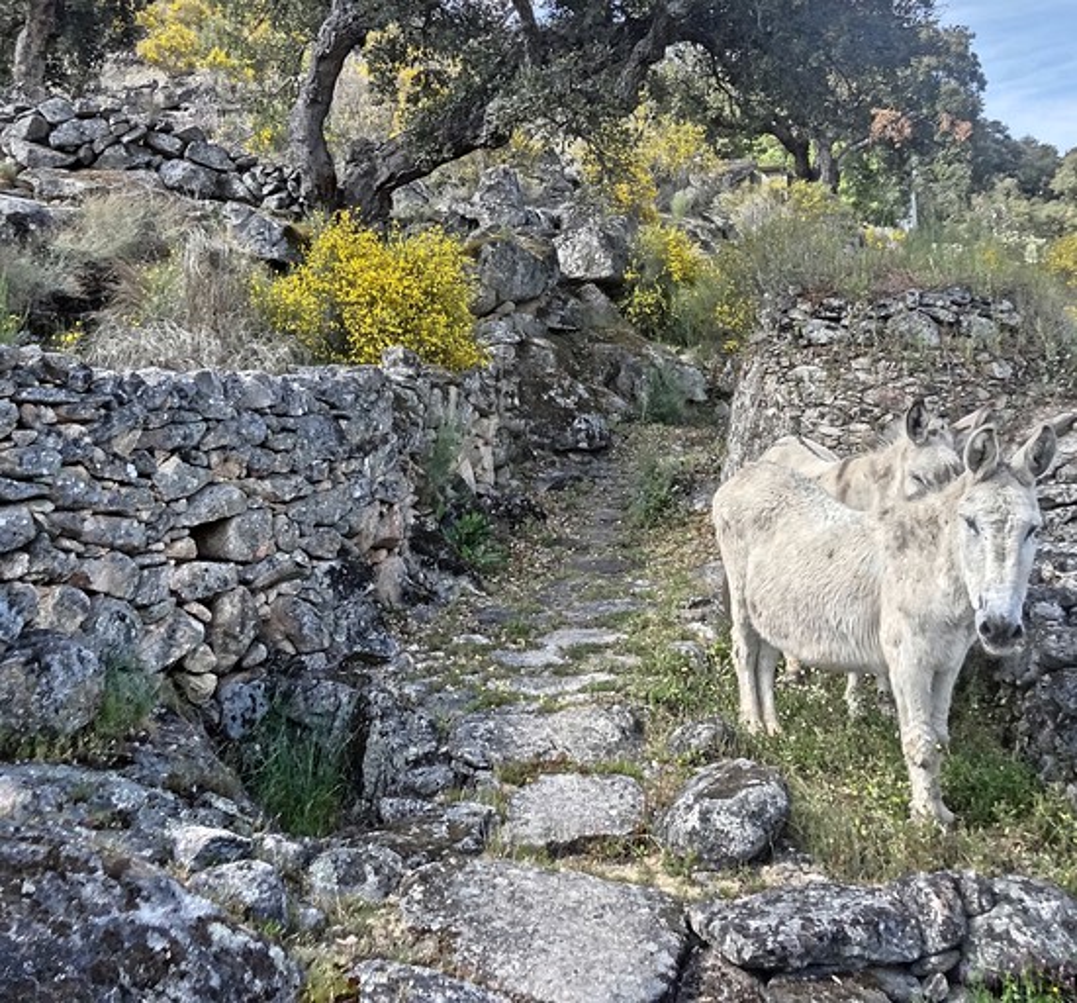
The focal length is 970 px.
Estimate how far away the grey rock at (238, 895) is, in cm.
352.0
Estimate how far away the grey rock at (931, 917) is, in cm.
387.1
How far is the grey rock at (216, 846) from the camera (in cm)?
384.0
